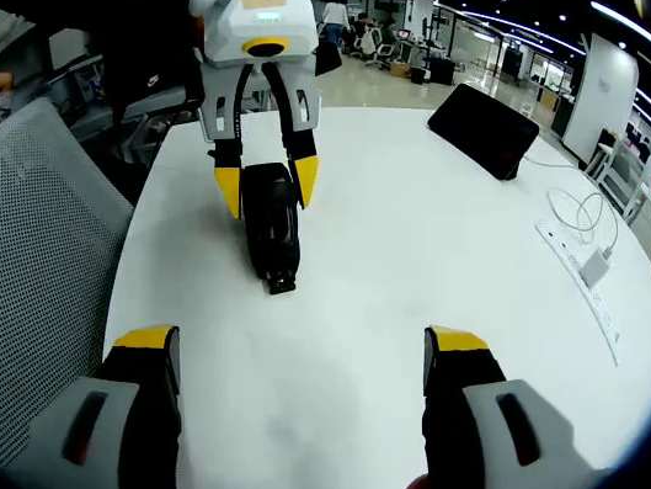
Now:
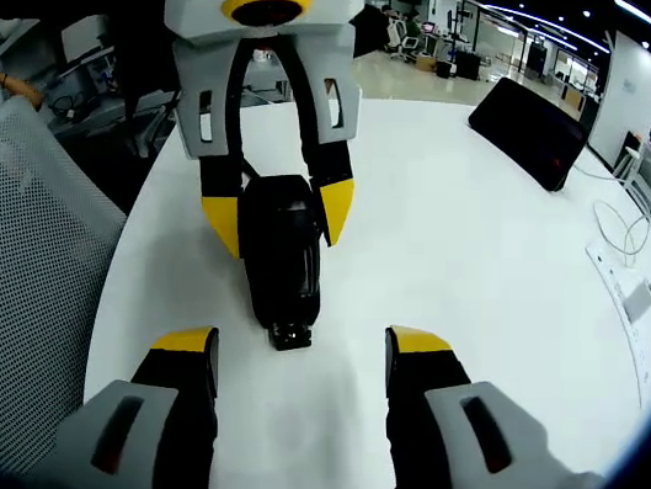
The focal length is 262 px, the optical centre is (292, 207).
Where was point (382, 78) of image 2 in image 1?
[357, 85]
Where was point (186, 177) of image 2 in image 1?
[183, 171]
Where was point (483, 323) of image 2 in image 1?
[434, 276]
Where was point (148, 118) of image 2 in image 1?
[132, 126]
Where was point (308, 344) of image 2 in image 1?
[293, 288]
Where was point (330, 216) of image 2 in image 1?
[302, 183]
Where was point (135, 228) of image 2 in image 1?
[144, 213]
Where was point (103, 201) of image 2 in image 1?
[114, 193]
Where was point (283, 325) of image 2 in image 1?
[274, 274]
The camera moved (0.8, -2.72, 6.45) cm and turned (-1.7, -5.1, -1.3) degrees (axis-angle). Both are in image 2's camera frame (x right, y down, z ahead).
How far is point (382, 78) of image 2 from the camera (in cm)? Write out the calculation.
Match in image 1: (357, 85)
Lens distortion: too large to triangulate
Estimated depth ~ 302.5 cm
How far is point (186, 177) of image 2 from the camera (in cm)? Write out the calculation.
Match in image 1: (183, 171)
Lens distortion: too large to triangulate
Estimated depth ~ 30.9 cm
